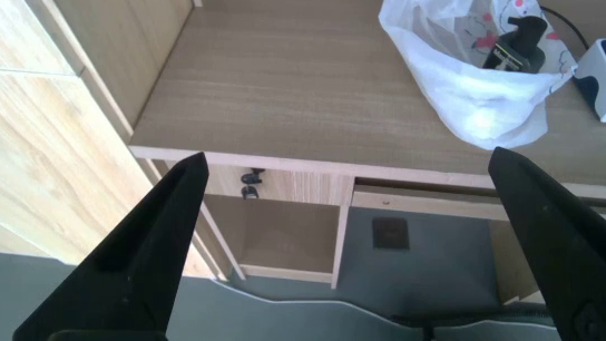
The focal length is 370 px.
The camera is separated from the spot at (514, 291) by 100.6 centimeters.
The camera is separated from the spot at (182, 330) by 105.4 centimeters.
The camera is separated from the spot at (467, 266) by 113.7 centimeters.
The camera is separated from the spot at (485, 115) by 46.3 centimeters.
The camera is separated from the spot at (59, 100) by 47.2 centimeters.
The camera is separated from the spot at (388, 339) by 102.4 centimeters.
